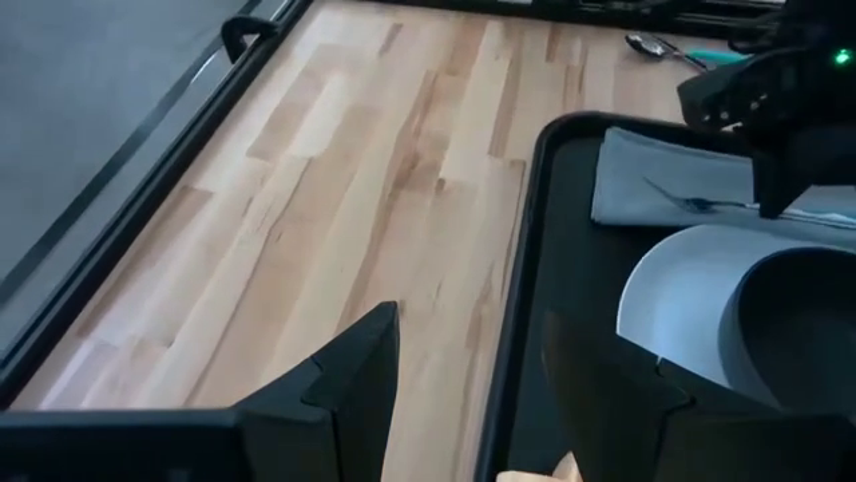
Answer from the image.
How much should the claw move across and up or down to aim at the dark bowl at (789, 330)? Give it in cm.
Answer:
right by 24.7, down by 10.6
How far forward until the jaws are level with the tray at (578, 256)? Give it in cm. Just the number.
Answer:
28.0
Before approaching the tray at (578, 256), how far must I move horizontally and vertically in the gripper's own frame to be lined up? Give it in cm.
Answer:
right by 12.5, down by 9.1
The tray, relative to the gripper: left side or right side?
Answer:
right
